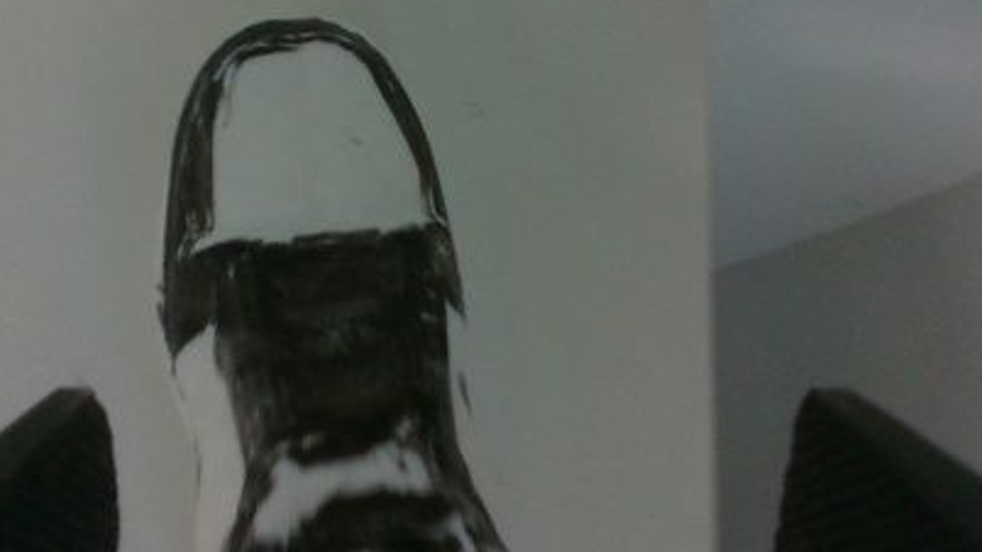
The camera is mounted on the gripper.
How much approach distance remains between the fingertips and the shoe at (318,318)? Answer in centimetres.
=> ~5.0 centimetres
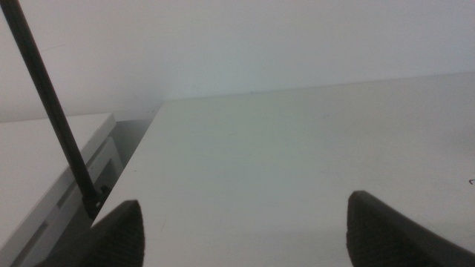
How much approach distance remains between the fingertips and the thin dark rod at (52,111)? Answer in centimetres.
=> ~31.5 centimetres
